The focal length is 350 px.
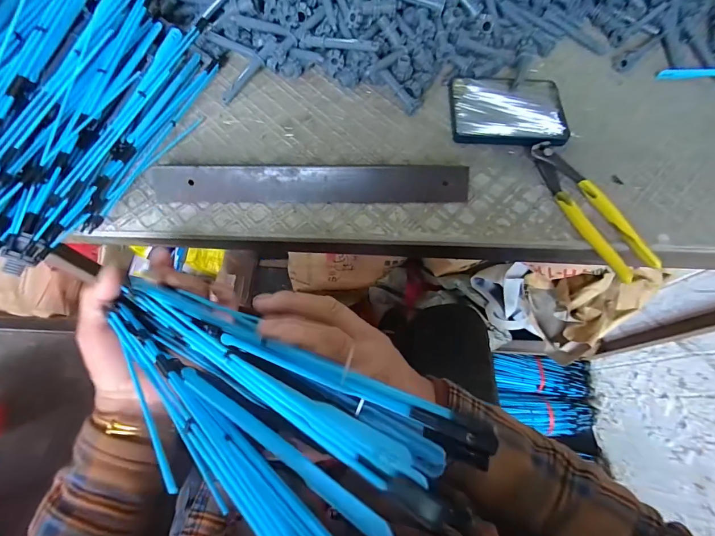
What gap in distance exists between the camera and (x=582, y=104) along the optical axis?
1.393 ft

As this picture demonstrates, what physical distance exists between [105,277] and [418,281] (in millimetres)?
827

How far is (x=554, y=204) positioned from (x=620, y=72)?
0.236 m

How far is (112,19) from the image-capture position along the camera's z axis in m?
0.340

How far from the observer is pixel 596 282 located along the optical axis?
0.767 metres

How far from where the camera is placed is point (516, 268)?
0.871 meters

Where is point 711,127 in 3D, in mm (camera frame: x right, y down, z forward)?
(409, -163, 400)

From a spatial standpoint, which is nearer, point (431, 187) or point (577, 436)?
point (431, 187)

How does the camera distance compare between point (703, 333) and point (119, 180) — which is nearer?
point (119, 180)

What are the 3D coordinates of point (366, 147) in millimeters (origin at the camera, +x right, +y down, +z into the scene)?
(10, -135, 388)

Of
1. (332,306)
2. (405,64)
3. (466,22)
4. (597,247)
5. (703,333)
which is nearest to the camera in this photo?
(332,306)

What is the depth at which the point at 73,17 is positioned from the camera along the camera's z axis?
0.323 meters

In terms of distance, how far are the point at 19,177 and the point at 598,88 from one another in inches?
24.51

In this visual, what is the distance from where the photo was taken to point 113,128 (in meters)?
0.346

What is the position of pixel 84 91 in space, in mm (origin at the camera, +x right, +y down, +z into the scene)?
(-258, -168, 327)

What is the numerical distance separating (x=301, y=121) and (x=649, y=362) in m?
0.928

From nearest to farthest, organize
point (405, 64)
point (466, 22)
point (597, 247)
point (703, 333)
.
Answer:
point (597, 247) < point (405, 64) < point (466, 22) < point (703, 333)

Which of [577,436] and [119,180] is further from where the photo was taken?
[577,436]

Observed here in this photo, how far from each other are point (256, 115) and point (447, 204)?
0.803ft

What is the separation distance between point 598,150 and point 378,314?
721 millimetres

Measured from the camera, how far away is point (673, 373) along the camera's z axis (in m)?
0.742

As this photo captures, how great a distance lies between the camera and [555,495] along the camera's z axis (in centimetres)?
22.7

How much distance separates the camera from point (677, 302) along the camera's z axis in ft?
2.415
